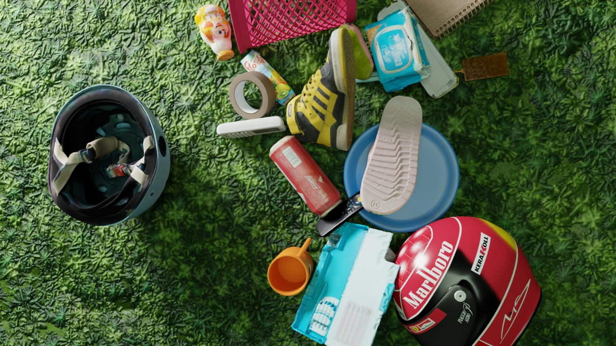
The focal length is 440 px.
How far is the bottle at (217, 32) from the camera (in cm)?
90.4
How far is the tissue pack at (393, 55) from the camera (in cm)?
83.4
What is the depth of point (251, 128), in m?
0.884
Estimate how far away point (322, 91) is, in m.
0.787
